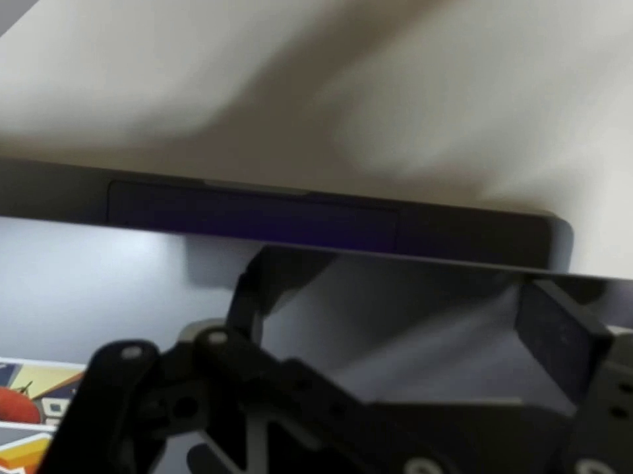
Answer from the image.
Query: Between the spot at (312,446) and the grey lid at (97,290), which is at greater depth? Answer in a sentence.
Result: Depth comparison of the spot at (312,446) and the grey lid at (97,290): the farther is the grey lid at (97,290).
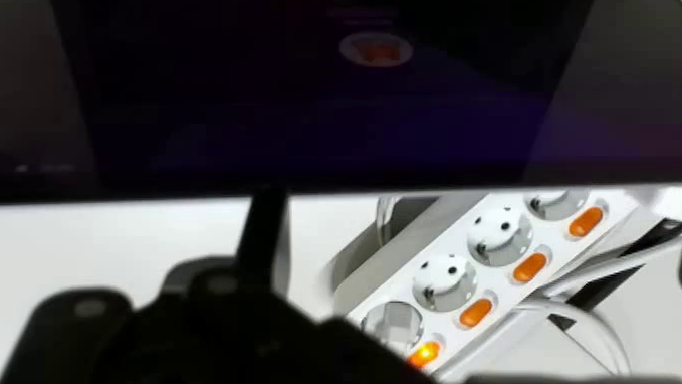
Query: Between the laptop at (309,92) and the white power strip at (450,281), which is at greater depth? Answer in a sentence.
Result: Depth comparison of the laptop at (309,92) and the white power strip at (450,281): the farther is the white power strip.
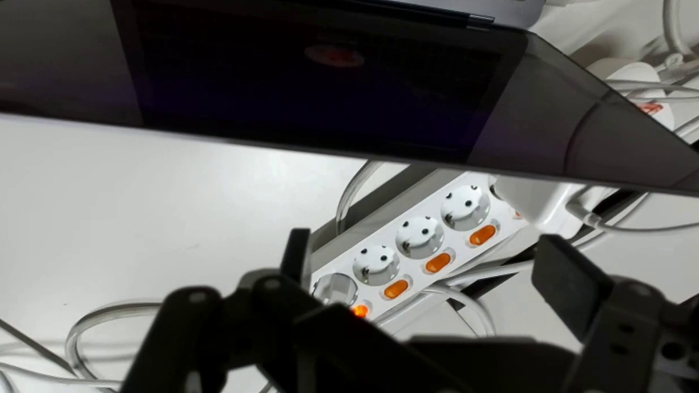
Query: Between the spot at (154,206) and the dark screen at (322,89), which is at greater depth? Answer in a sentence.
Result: Depth comparison of the spot at (154,206) and the dark screen at (322,89): the farther is the spot at (154,206).
